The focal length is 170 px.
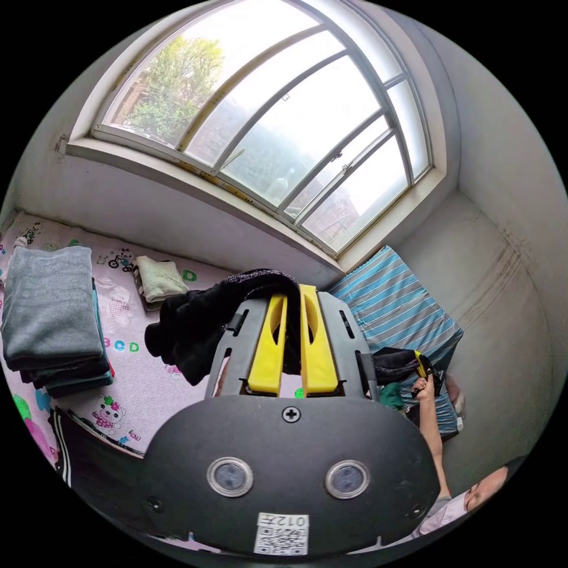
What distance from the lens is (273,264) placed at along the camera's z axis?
1577 millimetres

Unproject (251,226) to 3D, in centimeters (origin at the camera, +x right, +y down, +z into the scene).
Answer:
(-25.8, -44.7, 114.8)

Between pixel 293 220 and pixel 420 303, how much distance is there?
165.1 centimetres

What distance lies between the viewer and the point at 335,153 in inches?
43.52

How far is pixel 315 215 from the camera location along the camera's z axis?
166.3 centimetres

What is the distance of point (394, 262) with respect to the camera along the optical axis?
1768 millimetres

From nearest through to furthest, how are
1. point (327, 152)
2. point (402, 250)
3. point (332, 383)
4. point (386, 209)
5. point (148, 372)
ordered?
point (332, 383), point (148, 372), point (327, 152), point (386, 209), point (402, 250)

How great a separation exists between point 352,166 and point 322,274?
126.2cm

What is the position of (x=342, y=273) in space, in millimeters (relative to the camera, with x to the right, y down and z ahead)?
(752, -197, 2206)

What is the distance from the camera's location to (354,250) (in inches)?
86.82

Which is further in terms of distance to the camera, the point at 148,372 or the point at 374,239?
the point at 374,239

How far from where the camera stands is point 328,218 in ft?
5.812

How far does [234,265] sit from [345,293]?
56.31 inches

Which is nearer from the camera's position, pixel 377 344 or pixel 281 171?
pixel 281 171

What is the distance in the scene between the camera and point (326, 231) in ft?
6.333

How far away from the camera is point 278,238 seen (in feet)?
4.313

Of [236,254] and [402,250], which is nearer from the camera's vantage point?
[236,254]

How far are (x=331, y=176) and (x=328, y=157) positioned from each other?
21.9 centimetres

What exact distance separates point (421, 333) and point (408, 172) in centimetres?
194.5

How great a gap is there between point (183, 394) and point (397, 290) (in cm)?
212.1

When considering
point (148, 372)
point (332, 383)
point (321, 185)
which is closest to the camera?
point (332, 383)

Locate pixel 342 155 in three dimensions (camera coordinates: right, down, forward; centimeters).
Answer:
(49.5, -118.4, 117.2)

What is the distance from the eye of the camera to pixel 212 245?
1.145 meters
